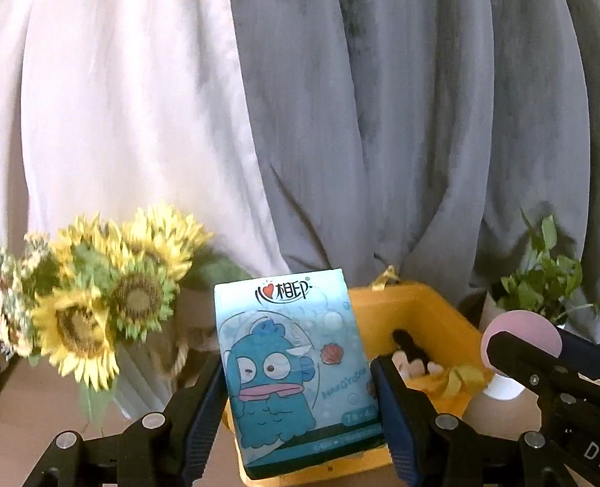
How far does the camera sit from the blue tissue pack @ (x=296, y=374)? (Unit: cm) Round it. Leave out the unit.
9

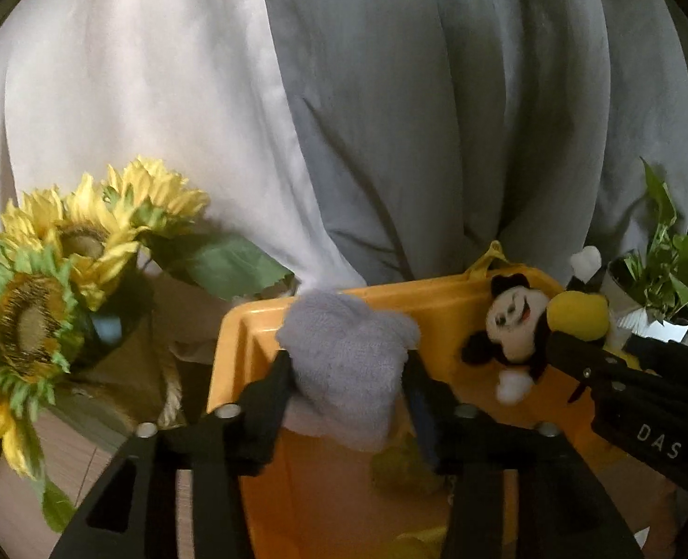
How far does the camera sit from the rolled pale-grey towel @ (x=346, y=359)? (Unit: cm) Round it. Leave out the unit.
11

